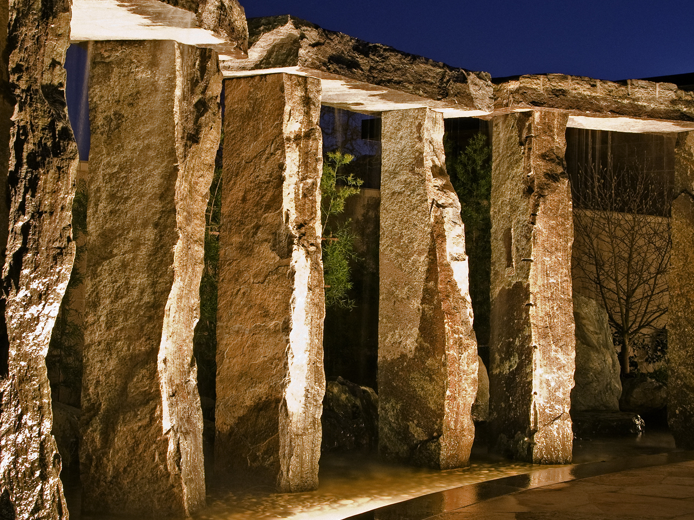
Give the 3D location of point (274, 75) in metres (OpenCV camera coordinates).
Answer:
(-0.51, -1.30, 7.19)

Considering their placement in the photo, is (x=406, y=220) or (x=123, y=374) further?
(x=406, y=220)

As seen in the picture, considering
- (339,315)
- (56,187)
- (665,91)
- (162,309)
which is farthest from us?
(339,315)

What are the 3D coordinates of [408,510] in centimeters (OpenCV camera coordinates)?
(36, 146, 608)

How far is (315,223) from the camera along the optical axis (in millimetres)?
7419

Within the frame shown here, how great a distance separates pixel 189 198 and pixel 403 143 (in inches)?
97.5

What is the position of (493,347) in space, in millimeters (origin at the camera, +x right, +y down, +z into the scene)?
(1252, 747, 8898)

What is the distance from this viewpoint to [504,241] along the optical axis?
8718mm

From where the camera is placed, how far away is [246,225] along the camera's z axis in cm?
743

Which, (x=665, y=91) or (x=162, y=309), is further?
(x=665, y=91)

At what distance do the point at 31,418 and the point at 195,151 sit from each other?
2.24m

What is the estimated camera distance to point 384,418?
853cm

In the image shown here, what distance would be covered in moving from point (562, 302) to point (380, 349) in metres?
1.56

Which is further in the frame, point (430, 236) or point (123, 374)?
point (430, 236)

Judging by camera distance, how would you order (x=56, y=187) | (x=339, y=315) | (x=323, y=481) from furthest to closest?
(x=339, y=315) → (x=323, y=481) → (x=56, y=187)

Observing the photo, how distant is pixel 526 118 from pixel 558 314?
165cm

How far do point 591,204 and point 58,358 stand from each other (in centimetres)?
900

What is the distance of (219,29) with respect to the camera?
603 centimetres

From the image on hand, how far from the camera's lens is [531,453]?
8.44m

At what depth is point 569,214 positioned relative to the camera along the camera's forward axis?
8.69 meters

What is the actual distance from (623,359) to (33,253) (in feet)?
32.4

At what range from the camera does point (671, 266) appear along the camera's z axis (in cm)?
962

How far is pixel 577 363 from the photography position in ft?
37.8
